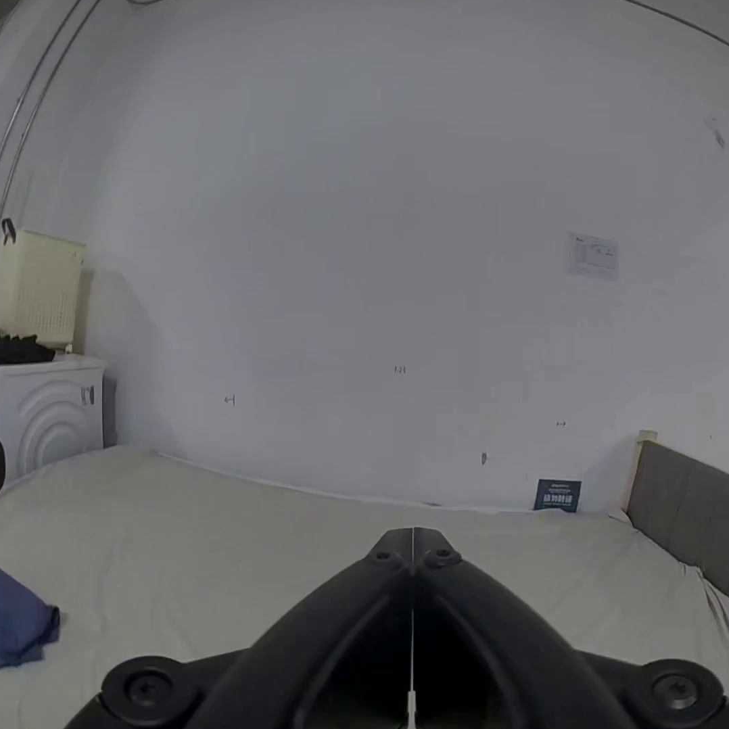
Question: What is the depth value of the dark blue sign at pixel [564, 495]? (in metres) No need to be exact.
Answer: The dark blue sign at pixel [564, 495] sits about 1.35 m away.

